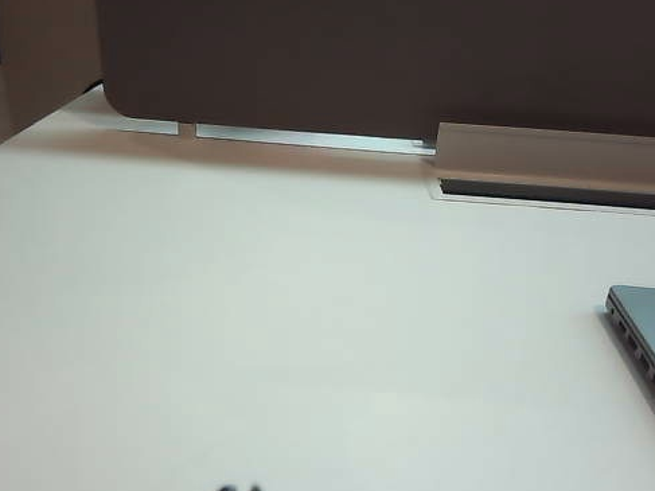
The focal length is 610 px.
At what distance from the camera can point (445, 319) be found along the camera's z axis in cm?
45.1

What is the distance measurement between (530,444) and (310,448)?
0.12 m

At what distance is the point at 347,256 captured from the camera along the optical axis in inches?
20.93

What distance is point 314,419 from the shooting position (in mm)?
344

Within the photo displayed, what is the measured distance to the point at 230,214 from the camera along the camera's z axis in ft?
1.96

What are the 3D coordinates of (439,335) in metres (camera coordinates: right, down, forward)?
(0.078, 0.064, 0.431)

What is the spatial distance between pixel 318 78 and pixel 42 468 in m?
0.58

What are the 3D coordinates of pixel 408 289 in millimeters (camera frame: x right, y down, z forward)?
(64, 35, 487)

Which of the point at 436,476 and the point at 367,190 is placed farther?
the point at 367,190

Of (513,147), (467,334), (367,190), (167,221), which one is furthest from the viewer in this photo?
(513,147)

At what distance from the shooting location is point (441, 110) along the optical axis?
76.8 centimetres

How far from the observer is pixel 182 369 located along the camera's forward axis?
375 millimetres

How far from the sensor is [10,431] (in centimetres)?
31.8

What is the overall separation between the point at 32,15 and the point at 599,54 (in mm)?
1963

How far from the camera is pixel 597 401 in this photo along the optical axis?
1.241 ft

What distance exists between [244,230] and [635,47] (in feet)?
1.63

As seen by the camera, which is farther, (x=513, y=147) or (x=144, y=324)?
(x=513, y=147)

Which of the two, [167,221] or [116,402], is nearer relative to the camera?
[116,402]

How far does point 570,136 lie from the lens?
2.425ft

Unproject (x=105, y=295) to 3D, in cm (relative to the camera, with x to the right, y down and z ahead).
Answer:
(-16.5, 3.7, 44.6)

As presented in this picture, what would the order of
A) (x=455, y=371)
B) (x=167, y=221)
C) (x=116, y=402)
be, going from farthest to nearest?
1. (x=167, y=221)
2. (x=455, y=371)
3. (x=116, y=402)

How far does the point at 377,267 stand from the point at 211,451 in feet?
0.80

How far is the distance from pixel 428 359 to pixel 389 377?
0.04 meters
